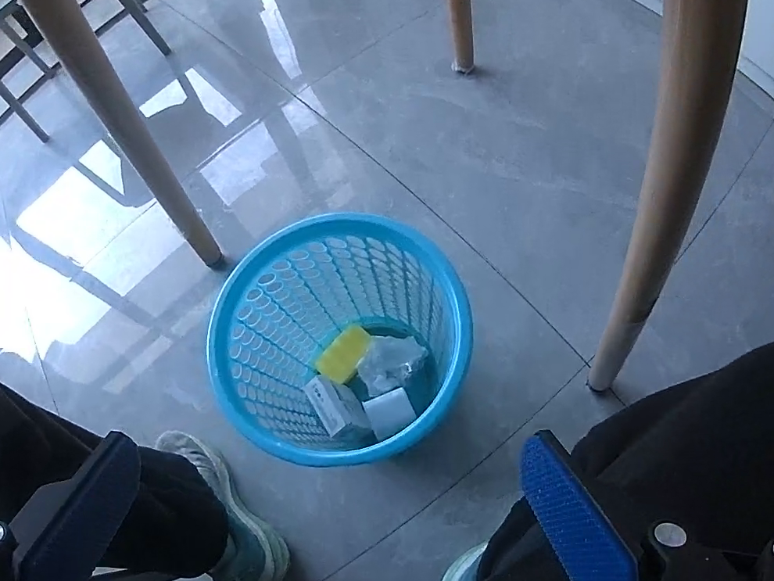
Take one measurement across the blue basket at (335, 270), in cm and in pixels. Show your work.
Real size ≈ 26.5 cm
Edge pixels: (208, 339), (471, 339)
Apparent size = 471 − 208 = 263 px
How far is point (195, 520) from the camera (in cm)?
49.3
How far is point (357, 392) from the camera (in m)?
0.677
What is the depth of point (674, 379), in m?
0.561
